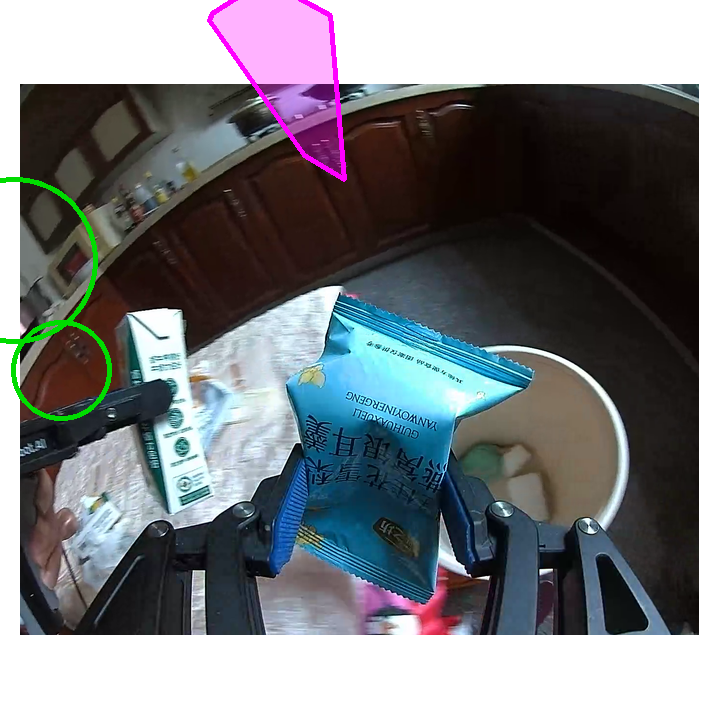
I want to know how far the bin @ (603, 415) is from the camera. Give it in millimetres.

Roughly 251 mm.

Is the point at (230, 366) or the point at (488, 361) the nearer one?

The point at (488, 361) is closer.

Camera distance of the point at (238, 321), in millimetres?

It's 1469 mm away.

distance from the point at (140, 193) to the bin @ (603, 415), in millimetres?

1950 mm or so.

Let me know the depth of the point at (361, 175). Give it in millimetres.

1103 mm.

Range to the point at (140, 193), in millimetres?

About 1119 mm.

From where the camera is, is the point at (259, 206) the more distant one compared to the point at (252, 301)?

Nope

